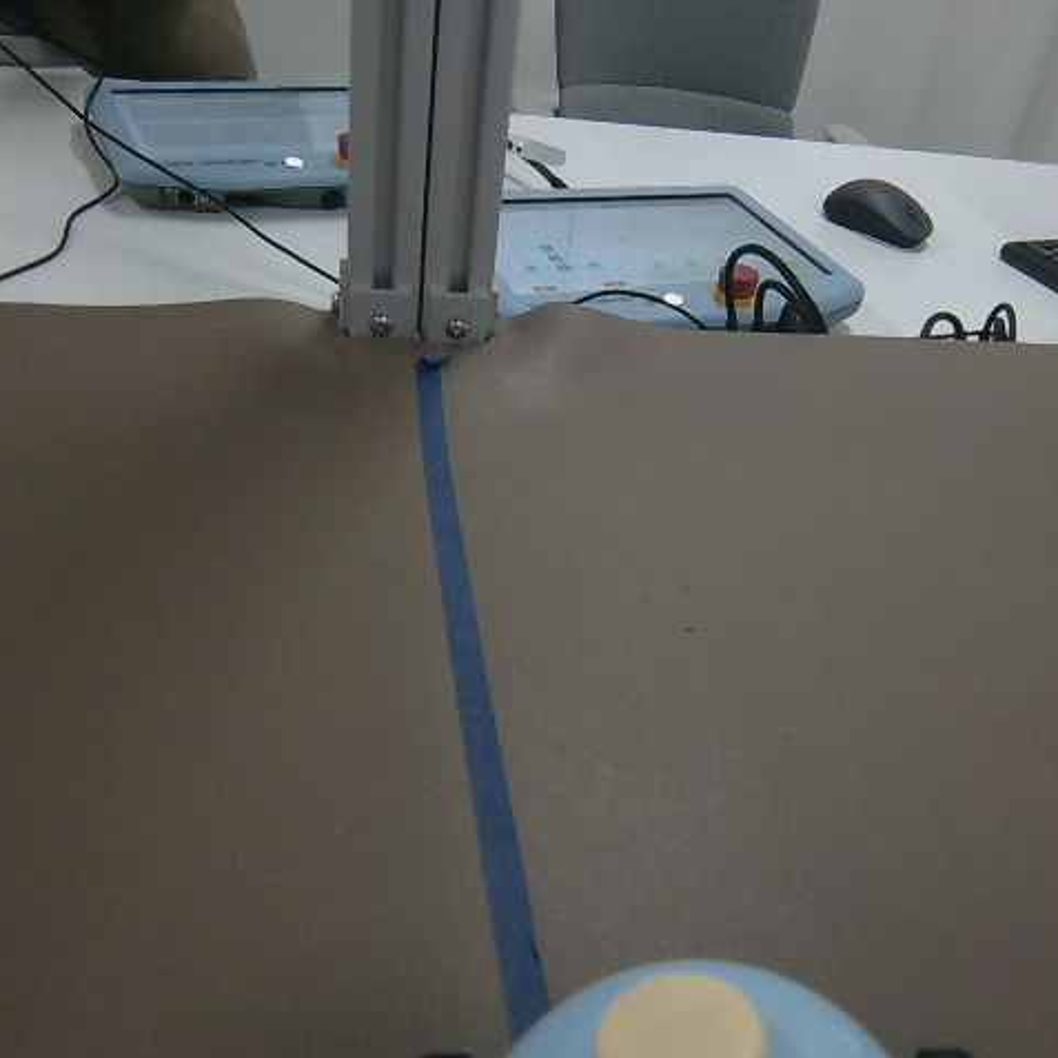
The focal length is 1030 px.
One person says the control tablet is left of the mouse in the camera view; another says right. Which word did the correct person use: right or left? left
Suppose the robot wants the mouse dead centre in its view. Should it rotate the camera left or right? right
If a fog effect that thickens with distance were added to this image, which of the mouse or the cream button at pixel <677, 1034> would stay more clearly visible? the cream button
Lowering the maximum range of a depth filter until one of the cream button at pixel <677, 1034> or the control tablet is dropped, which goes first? the control tablet
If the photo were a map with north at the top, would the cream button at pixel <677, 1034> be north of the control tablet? no
